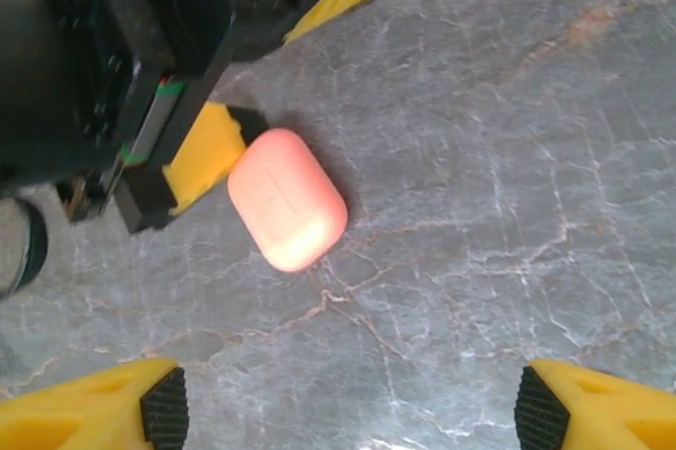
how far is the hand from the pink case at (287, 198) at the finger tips roughly 13.6 centimeters
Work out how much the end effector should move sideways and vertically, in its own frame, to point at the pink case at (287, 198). 2.6 centimeters left, 3.1 centimeters down
